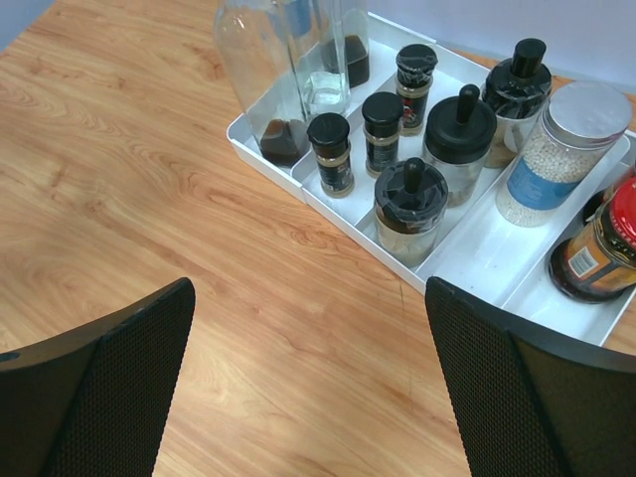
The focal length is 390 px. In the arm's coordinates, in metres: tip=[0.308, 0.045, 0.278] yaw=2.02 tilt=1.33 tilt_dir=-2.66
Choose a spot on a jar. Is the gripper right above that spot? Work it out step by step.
Jar: at (586, 116)
Going straight down, the gripper lands at: (348, 373)
Error right in the image ≈ 0.193 m
Error up in the image ≈ 0.159 m
Image right, in the arm's axes = (cos(yaw), sin(yaw)) = (cos(2.02), sin(2.02)) = (-0.434, 0.901)
Image up, in the arm's axes = (-sin(yaw), cos(yaw)) = (-0.901, -0.434)
Move = error right × image right + error up × image up = 0.193 × (-0.434, 0.901) + 0.159 × (-0.901, -0.434) = (-0.227, 0.105) m
Goal = tip + move = (0.308, 0.045) + (-0.227, 0.105) = (0.081, 0.150) m
Length of the move = √((-0.227)² + 0.105²) = 0.250 m
Lined up (within 0.02 m)? 0.250 ≥ 0.02, so no
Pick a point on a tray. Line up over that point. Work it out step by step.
Tray: at (491, 257)
Going straight down, the gripper lands at: (348, 373)
Error right in the image ≈ 0.154 m
Error up in the image ≈ 0.111 m
Image right, in the arm's axes = (cos(yaw), sin(yaw)) = (cos(2.02), sin(2.02)) = (-0.434, 0.901)
Image up, in the arm's axes = (-sin(yaw), cos(yaw)) = (-0.901, -0.434)
Move = error right × image right + error up × image up = 0.154 × (-0.434, 0.901) + 0.111 × (-0.901, -0.434) = (-0.167, 0.091) m
Goal = tip + move = (0.308, 0.045) + (-0.167, 0.091) = (0.141, 0.136) m
Length of the move = √((-0.167)² + 0.091²) = 0.190 m
Lined up before the move (within 0.02 m)? 0.190 ≥ 0.02, so no
